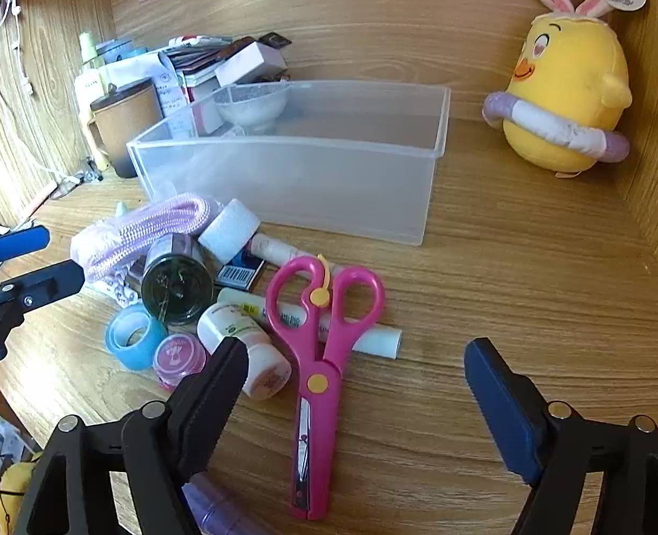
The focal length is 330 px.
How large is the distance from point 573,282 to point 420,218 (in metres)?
0.117

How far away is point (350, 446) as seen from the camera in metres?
0.131

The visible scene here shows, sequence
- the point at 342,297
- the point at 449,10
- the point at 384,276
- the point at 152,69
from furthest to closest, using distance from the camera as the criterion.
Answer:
the point at 152,69 > the point at 449,10 > the point at 384,276 > the point at 342,297

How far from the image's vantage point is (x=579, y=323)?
0.509 ft

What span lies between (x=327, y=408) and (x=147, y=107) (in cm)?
38.7

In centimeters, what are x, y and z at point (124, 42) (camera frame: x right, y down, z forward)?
(-37.0, -38.7, 39.4)

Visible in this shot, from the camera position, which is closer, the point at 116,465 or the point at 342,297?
the point at 116,465

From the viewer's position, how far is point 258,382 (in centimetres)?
13.8

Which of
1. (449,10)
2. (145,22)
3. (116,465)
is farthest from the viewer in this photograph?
(145,22)

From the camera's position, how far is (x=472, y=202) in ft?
0.826

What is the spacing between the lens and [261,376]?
0.137 meters

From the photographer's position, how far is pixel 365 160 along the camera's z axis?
7.26 inches

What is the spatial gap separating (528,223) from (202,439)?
256 mm

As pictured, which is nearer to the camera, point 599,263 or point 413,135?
point 599,263

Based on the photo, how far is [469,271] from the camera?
19.8 centimetres

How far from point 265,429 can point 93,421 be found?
11.1 centimetres

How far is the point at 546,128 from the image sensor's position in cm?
20.6

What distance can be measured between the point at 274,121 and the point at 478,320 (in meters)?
0.309

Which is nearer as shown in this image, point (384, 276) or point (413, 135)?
point (384, 276)

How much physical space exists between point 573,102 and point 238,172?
28.1cm

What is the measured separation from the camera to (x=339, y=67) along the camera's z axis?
387 millimetres

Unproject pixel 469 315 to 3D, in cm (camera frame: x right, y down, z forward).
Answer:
(8.0, 2.8, 17.4)

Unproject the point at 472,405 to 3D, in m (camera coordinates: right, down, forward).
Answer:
(0.067, 0.066, 0.136)
